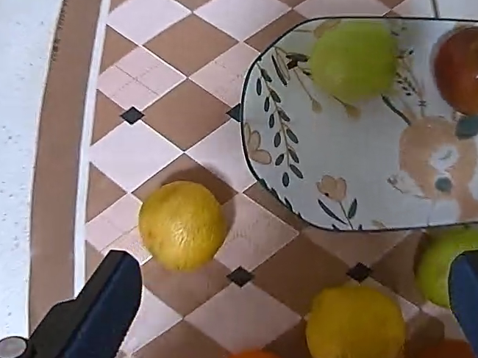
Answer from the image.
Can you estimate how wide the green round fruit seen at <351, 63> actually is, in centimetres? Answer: 5.8cm.
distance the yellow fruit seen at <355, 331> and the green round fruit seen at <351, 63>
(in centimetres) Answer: 16.7cm.
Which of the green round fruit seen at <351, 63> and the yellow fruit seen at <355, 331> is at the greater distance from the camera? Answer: The green round fruit.
